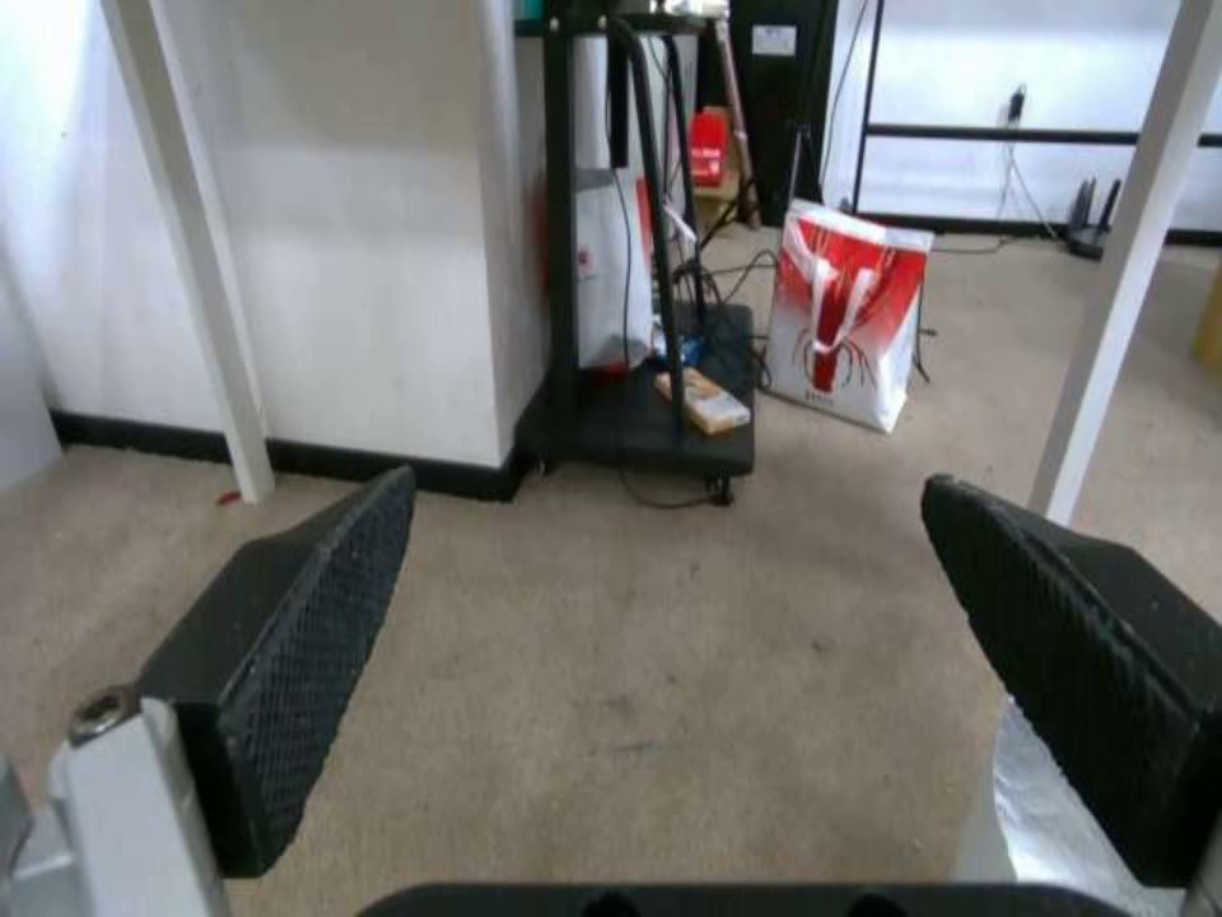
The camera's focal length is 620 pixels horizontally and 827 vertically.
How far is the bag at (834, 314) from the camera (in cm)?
121.4
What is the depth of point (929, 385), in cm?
145.2
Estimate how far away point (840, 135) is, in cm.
258.7
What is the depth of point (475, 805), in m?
0.647
